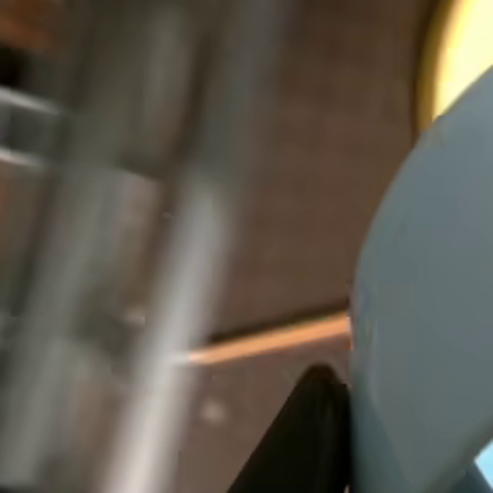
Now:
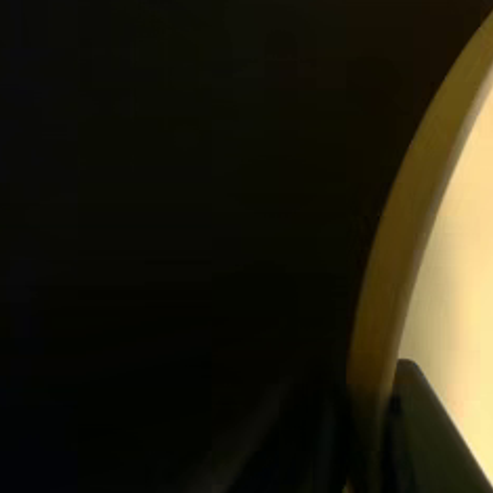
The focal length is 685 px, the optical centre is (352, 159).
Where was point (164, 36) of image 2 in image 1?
[416, 23]
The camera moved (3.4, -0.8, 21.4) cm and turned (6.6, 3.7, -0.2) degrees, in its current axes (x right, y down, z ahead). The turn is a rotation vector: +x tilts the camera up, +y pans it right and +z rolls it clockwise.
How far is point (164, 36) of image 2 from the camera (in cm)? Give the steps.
In image 1: (416, 23)
Lens distortion: small
Corrected for the turn = (416, 23) rotated by (-6.6, -3.7, 0.2) degrees = (371, 104)
Parallax in x = 371 - 164 = 207 px
Pixels from centre = 371 - 352 = 19 px
Depth = (focal length * move right - pixels from centre * move ahead) / parallax = (685 * 3.4 - 19 * 21.4) / 207 = (2329 - 406.6) / 207 = 1922.4 / 207 = 9.3 cm
